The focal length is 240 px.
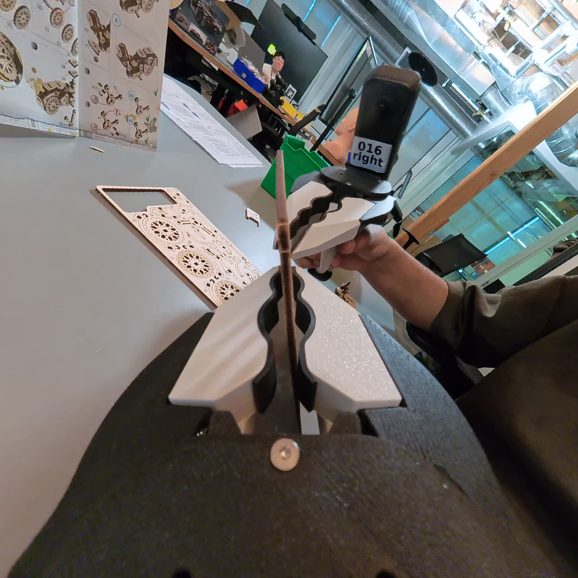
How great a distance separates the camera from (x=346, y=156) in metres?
1.64

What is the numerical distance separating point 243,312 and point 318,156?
627 mm

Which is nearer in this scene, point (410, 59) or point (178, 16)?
point (178, 16)

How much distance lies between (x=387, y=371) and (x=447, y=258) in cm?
250.8

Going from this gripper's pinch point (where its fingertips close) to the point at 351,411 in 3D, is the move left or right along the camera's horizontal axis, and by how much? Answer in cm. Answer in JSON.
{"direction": "right", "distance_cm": 1.6}

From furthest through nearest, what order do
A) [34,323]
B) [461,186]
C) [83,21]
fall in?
[461,186], [83,21], [34,323]

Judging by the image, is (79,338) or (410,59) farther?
(410,59)

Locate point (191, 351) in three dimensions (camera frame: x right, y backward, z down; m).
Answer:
(-0.031, -0.078, 0.020)

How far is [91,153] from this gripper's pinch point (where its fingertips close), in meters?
0.23

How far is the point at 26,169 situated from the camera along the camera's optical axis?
0.556ft

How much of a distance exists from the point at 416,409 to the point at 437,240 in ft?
13.99

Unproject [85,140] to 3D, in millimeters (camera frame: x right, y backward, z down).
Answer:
(-193, -230, -141)

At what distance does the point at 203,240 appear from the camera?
0.804ft

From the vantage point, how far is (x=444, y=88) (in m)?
4.68

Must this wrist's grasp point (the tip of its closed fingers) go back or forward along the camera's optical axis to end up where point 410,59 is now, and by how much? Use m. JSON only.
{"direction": "forward", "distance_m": 2.346}

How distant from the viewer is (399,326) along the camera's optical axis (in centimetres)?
114.4

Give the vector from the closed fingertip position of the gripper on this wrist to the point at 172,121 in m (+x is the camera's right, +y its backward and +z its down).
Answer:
(-0.195, -0.253, -0.265)

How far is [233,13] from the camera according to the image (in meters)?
1.92

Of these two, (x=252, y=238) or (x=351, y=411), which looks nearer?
(x=351, y=411)

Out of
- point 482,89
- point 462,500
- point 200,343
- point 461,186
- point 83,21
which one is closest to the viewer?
point 462,500

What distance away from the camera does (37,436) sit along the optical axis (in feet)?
0.31

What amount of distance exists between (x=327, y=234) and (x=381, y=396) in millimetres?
127

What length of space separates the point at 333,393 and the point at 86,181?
24.9cm

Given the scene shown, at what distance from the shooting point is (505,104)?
12.251 ft

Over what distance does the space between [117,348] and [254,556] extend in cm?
13.1

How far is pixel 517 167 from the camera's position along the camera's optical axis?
438.1cm

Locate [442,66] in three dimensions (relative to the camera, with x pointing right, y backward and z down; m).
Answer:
(2.523, -3.981, -3.655)
